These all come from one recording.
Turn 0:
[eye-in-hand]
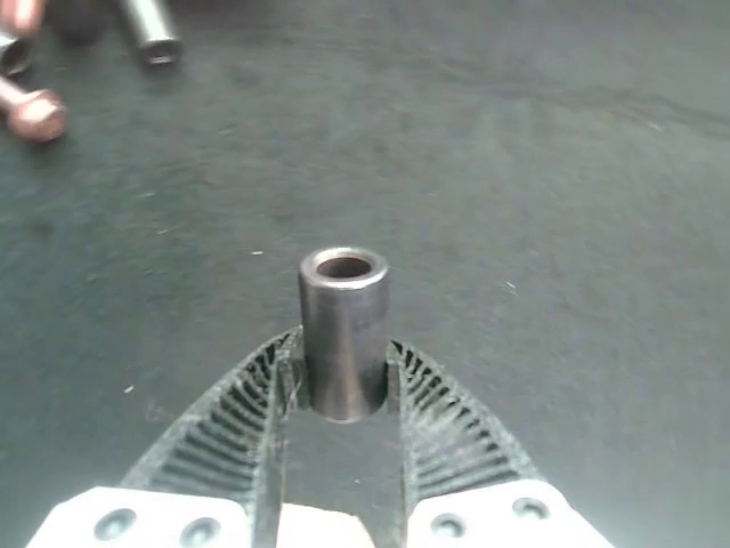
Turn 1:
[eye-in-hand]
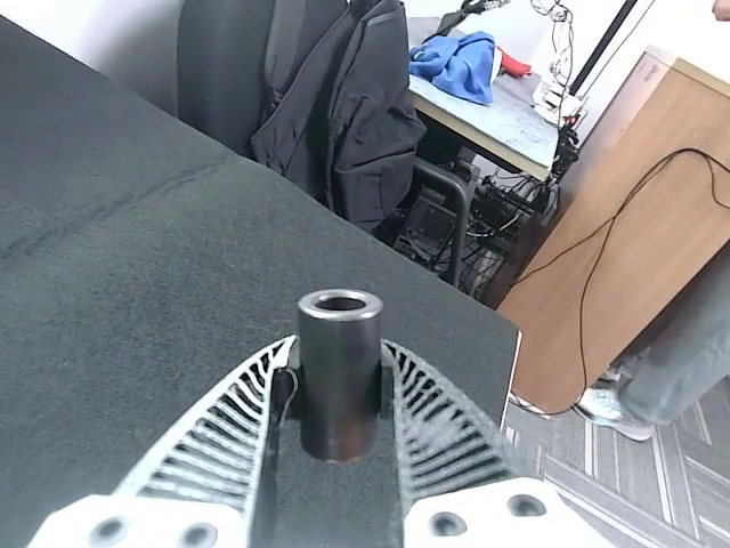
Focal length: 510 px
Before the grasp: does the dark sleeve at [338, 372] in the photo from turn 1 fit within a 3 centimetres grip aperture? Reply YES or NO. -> YES
